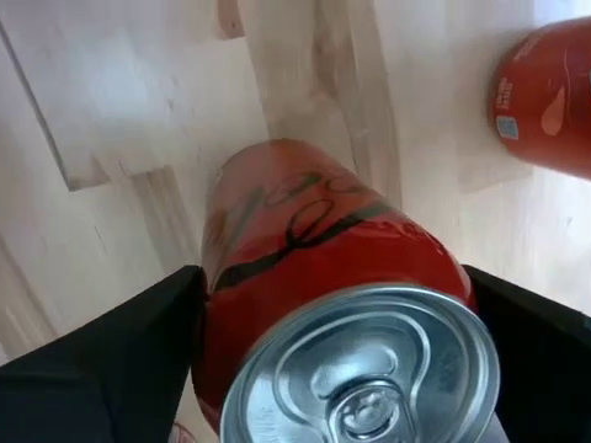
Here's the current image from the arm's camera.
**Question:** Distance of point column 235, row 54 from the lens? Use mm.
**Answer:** approximately 162 mm

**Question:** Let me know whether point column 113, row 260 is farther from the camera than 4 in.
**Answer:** yes

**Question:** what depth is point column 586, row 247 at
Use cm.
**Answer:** approximately 23.3 cm

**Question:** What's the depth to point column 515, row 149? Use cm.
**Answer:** approximately 18.4 cm

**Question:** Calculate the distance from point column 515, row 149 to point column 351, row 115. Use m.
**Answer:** approximately 0.079 m

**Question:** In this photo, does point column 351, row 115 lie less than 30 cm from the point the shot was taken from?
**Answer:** yes

